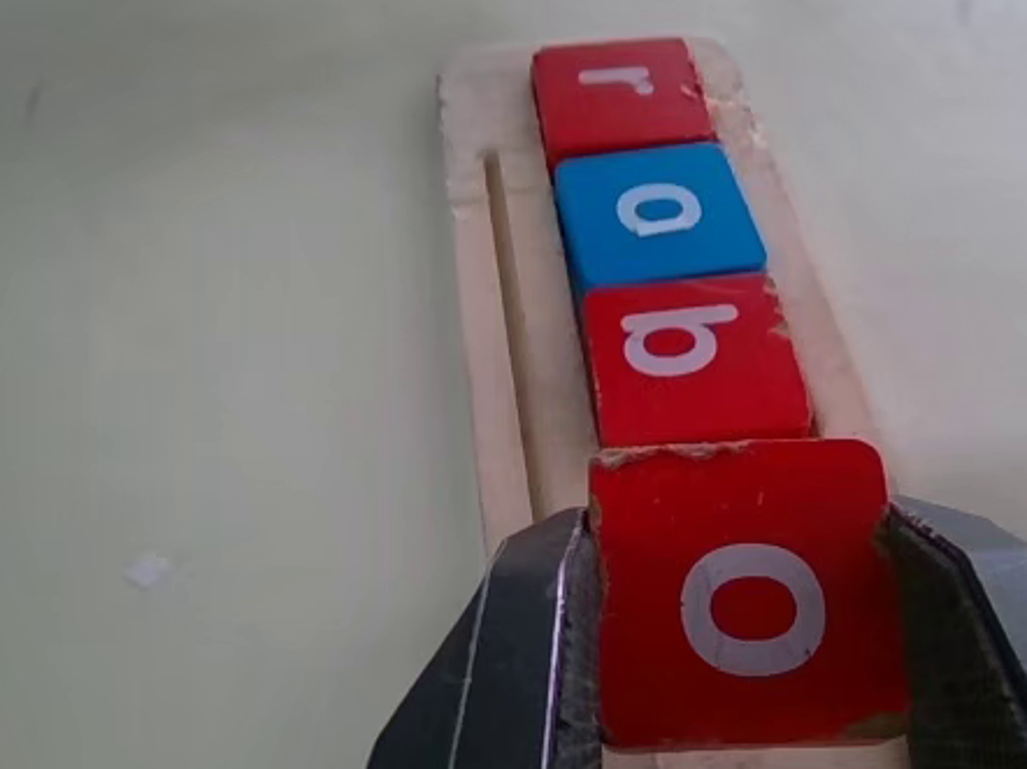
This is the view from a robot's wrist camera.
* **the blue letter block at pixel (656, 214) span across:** 1.3 inches
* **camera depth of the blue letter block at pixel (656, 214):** 6.1 inches
